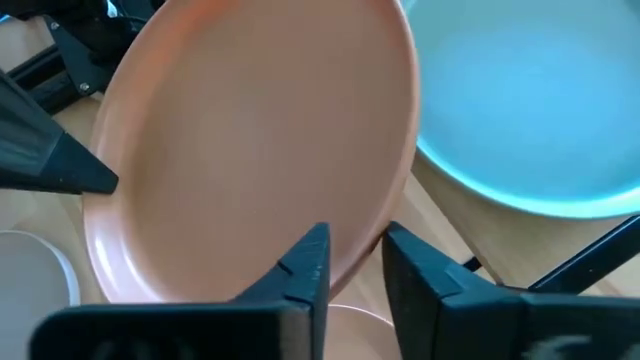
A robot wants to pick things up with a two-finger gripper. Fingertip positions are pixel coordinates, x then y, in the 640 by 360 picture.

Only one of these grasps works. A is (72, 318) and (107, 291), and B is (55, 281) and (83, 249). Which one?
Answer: B

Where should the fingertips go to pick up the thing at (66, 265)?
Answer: [[60, 273], [80, 257]]

